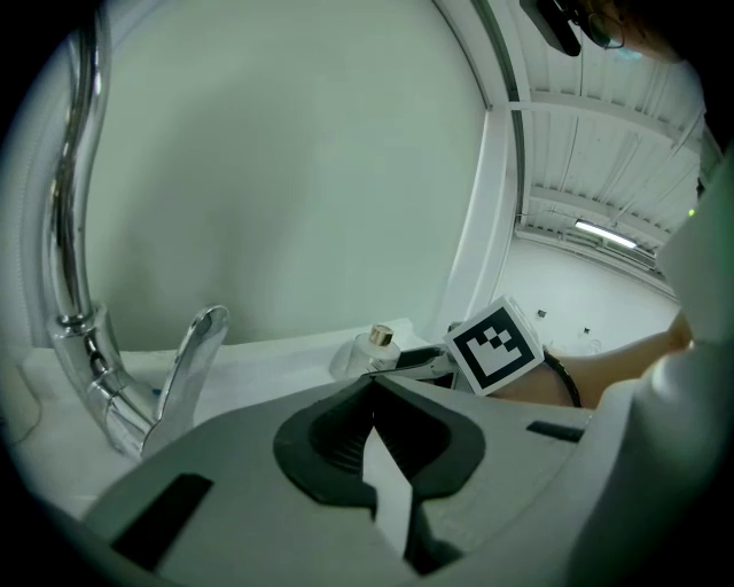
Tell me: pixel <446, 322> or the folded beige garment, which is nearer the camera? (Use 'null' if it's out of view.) null
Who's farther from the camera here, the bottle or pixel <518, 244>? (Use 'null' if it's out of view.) pixel <518, 244>
